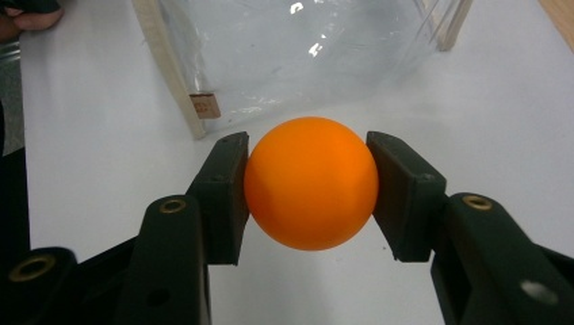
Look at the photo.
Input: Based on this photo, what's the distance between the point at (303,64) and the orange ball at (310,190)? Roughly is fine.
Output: approx. 8 in
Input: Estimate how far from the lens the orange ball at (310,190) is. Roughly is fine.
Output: approx. 3 in
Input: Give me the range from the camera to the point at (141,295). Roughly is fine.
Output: approx. 2 in
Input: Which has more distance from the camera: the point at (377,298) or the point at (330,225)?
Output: the point at (377,298)
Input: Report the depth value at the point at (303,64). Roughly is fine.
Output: approx. 11 in
